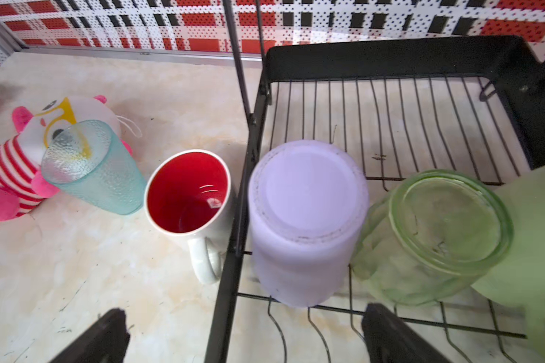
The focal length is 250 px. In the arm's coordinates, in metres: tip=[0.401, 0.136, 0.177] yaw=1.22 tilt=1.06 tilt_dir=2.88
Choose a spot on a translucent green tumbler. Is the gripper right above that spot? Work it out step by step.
Translucent green tumbler: pixel (440, 231)
Where the gripper would land: (269, 350)
Offset right in the image ≈ 0.113 m
Offset up in the image ≈ 0.054 m
Image right, in the arm's axes = (cos(yaw), sin(yaw)) = (cos(1.22), sin(1.22)) = (0.344, 0.939)
Image up, in the arm's axes = (-sin(yaw), cos(yaw)) = (-0.939, 0.344)
Move = offset right · image right + offset up · image up = 0.113 · (0.344, 0.939) + 0.054 · (-0.939, 0.344) = (-0.012, 0.125) m
Target = tip + move = (0.401, 0.136) + (-0.012, 0.125) = (0.389, 0.261) m
Length of the move = √((-0.012)² + 0.125²) = 0.126 m
Lined up (within 0.02 m)? 0.126 ≥ 0.02, so no
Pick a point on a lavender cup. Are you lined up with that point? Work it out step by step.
Lavender cup: pixel (307, 216)
Where the gripper would land: (269, 350)
Offset right in the image ≈ 0.030 m
Offset up in the image ≈ 0.046 m
Image right, in the arm's axes = (cos(yaw), sin(yaw)) = (cos(1.22), sin(1.22)) = (0.344, 0.939)
Image up, in the arm's axes = (-sin(yaw), cos(yaw)) = (-0.939, 0.344)
Move = offset right · image right + offset up · image up = 0.030 · (0.344, 0.939) + 0.046 · (-0.939, 0.344) = (-0.033, 0.044) m
Target = tip + move = (0.401, 0.136) + (-0.033, 0.044) = (0.368, 0.180) m
Length of the move = √((-0.033)² + 0.044²) = 0.055 m
Lined up (within 0.02 m)? 0.055 ≥ 0.02, so no
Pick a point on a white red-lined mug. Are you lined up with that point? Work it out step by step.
White red-lined mug: pixel (190, 197)
Where the gripper would land: (269, 350)
Offset right in the image ≈ -0.081 m
Offset up in the image ≈ 0.137 m
Image right, in the arm's axes = (cos(yaw), sin(yaw)) = (cos(1.22), sin(1.22)) = (0.344, 0.939)
Image up, in the arm's axes = (-sin(yaw), cos(yaw)) = (-0.939, 0.344)
Move = offset right · image right + offset up · image up = -0.081 · (0.344, 0.939) + 0.137 · (-0.939, 0.344) = (-0.157, -0.029) m
Target = tip + move = (0.401, 0.136) + (-0.157, -0.029) = (0.244, 0.107) m
Length of the move = √((-0.157)² + (-0.029)²) = 0.160 m
Lined up (within 0.02 m)? 0.160 ≥ 0.02, so no
